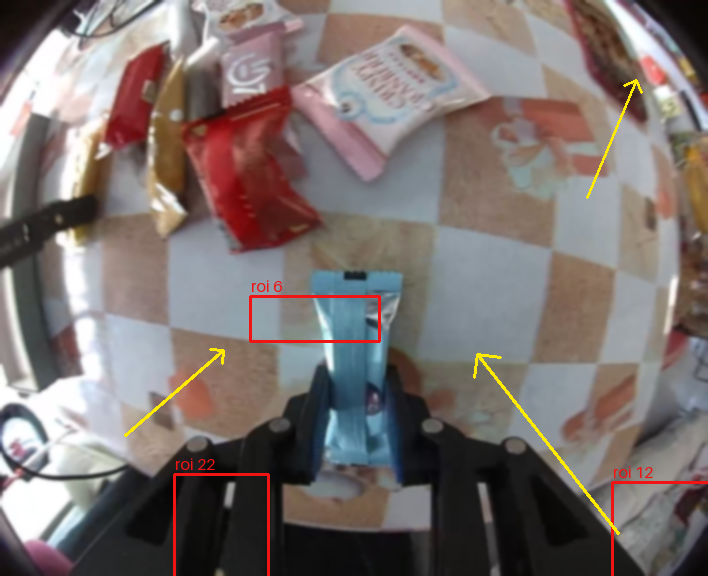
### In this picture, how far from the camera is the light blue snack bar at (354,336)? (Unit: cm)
10.4cm

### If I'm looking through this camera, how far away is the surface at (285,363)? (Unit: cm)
13.8cm

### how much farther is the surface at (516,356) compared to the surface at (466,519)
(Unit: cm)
9.5cm

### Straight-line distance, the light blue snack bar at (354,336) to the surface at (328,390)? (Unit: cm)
2.5cm

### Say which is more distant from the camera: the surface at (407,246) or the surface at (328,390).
the surface at (407,246)

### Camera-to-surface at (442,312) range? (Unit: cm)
13.3cm

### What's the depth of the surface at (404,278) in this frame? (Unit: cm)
13.0cm

